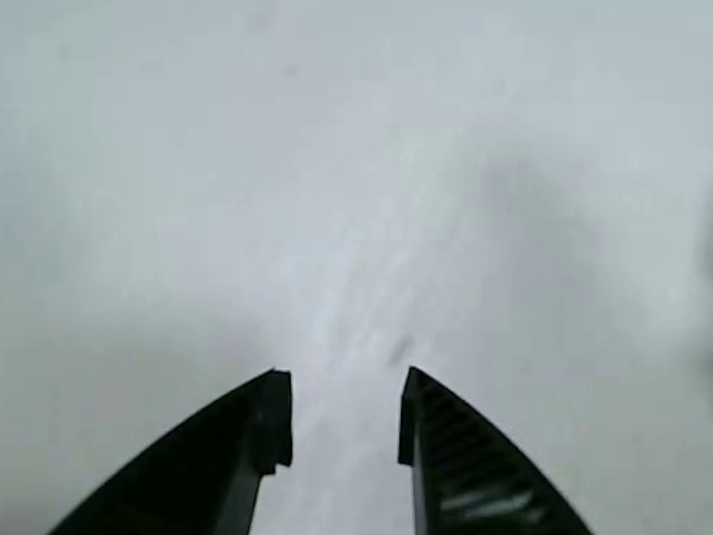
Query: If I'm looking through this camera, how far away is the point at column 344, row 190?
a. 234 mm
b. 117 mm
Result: a
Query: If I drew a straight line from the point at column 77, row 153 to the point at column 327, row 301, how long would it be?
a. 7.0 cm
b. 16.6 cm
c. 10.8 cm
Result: c
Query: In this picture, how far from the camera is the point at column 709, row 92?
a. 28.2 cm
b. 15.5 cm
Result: a
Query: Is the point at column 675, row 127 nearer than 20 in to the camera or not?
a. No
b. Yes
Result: b
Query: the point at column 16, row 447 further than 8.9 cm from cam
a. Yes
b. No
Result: a
